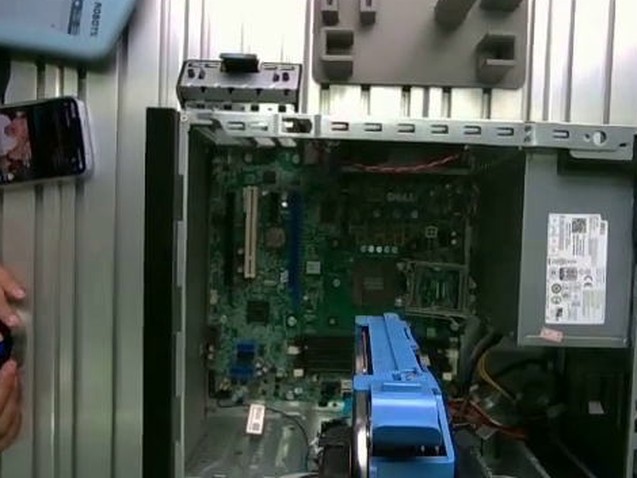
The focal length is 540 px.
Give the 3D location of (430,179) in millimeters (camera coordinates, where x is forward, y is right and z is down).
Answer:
(508, 107, -57)

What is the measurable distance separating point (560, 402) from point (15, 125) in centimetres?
59.4

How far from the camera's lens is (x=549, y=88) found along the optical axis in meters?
0.518

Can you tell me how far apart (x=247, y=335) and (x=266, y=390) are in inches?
2.25

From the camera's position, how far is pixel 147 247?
0.364m

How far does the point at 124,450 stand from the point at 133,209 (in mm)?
244

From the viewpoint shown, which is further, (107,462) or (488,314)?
(107,462)

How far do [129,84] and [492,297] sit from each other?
0.399m

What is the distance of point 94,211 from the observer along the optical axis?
1.784 feet

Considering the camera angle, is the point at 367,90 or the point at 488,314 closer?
the point at 488,314

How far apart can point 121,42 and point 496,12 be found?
1.207ft

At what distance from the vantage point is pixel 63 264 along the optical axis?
547mm

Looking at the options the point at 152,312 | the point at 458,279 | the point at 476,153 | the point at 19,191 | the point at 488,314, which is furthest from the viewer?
the point at 19,191

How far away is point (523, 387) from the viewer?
20.37 inches

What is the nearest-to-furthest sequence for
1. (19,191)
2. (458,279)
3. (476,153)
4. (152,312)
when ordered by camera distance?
(152,312) → (476,153) → (458,279) → (19,191)

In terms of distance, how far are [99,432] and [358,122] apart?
1.370 feet

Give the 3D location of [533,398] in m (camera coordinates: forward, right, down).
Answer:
(0.515, 0.213, 0.158)

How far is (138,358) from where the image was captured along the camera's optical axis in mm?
546

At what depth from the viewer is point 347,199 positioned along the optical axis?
1.679 ft

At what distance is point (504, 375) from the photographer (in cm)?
51.9

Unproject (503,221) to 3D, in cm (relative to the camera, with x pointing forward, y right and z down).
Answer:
(41.3, 14.5, -1.4)

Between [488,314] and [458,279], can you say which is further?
[458,279]

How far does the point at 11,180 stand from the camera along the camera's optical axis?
53.5 centimetres
